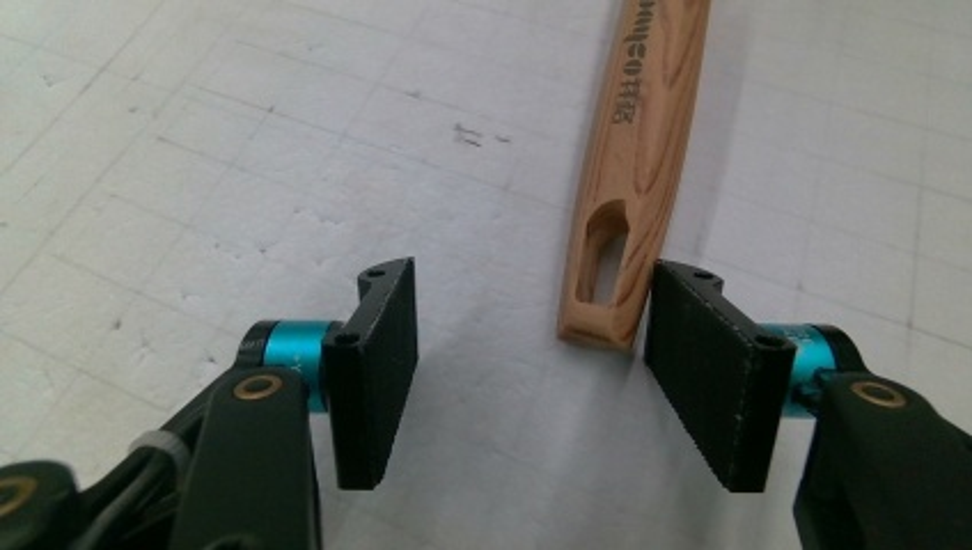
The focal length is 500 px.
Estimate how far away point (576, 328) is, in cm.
10.6
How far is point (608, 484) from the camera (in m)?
0.099
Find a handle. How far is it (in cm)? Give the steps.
Position in the image: (629, 186)
Endpoints: (586, 159), (678, 179)
Apparent size = √((678 - 586)² + (179 - 159)²) = 94 px
Real size ≈ 2.1 cm
Depth = focal length · real size / apparent size = 500 · 2.1 / 94 = 11.2 cm
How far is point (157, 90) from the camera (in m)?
0.144
